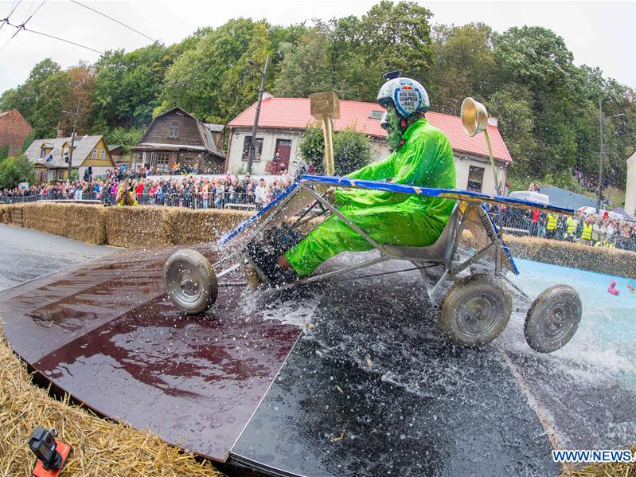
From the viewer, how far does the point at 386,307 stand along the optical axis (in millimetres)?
4005

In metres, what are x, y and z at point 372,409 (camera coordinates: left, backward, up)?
(-0.34, -2.78, -1.08)

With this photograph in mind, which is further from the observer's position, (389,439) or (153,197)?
(153,197)

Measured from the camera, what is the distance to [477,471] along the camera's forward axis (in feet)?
7.93

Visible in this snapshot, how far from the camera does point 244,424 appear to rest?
2.55m

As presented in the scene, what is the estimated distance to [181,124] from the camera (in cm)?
4968

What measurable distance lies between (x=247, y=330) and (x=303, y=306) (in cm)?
59

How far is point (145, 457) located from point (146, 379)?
757 millimetres

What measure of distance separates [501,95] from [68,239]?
3419cm

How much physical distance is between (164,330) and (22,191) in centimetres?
4215

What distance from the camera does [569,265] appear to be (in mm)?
12879

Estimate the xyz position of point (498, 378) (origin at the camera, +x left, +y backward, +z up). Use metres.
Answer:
(-1.29, -3.15, -1.00)

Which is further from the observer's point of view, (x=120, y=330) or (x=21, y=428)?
(x=120, y=330)

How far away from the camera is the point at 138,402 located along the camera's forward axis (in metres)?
2.76

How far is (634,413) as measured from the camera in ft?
10.6

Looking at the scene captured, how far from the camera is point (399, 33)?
3698 cm

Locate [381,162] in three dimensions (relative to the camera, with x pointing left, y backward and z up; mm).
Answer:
(-648, -4486, 769)

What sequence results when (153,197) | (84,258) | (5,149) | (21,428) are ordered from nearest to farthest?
(21,428), (84,258), (153,197), (5,149)

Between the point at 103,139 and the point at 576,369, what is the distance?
69075mm

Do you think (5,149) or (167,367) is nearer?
(167,367)

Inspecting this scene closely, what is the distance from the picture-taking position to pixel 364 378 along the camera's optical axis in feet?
9.96

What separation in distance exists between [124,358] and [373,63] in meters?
37.4

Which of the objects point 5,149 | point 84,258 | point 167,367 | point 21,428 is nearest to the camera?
point 21,428
